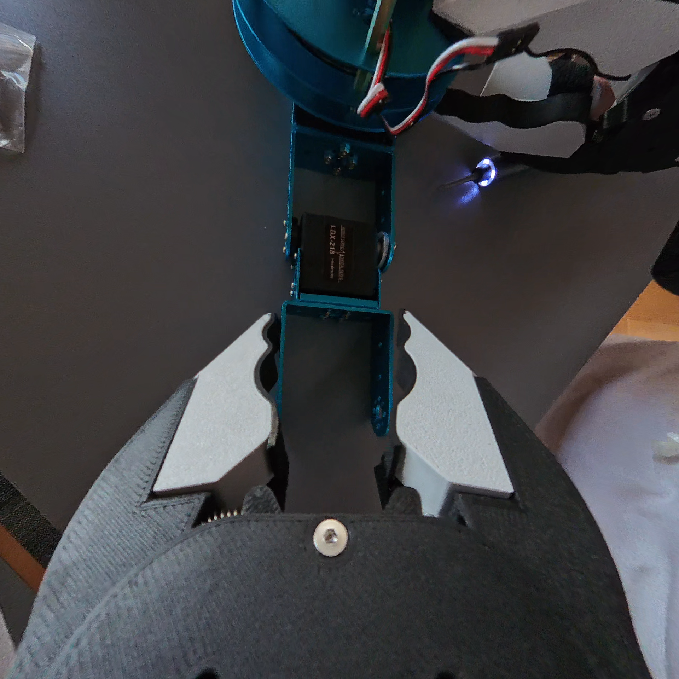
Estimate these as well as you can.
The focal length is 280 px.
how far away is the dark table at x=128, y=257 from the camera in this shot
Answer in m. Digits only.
0.141
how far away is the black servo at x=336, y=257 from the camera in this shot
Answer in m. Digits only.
0.142
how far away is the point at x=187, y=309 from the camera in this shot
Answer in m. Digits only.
0.145
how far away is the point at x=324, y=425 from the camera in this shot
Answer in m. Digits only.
0.155
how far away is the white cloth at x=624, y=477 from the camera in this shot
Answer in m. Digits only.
0.162
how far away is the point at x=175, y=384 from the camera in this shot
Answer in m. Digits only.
0.140
